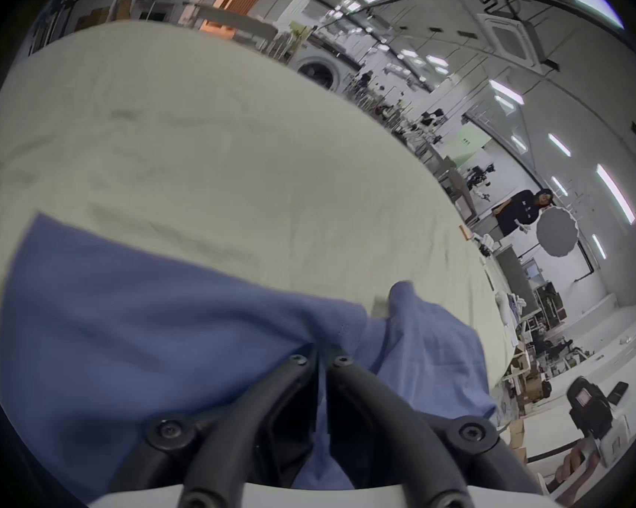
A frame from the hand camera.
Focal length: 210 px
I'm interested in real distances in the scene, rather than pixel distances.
| spatial distance pixel (257,227) to pixel (458,91) | 818 cm |
| pixel (248,120) distance from lens | 23 cm |
| pixel (257,227) depth (from camera) | 16 cm |
| pixel (458,91) z-depth | 444 cm |
| estimated depth of pixel (391,192) | 39 cm |
